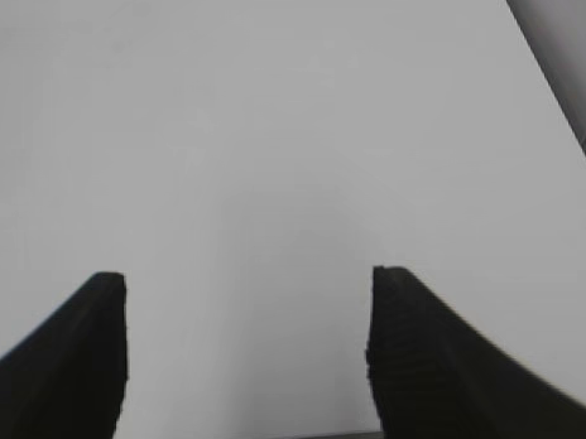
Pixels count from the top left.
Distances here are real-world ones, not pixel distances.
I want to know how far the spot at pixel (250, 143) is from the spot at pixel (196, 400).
Roughly 18.6 cm

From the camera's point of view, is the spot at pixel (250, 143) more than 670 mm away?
No

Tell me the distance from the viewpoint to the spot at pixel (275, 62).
Roughly 49.3 cm

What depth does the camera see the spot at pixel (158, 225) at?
Roughly 40.3 cm

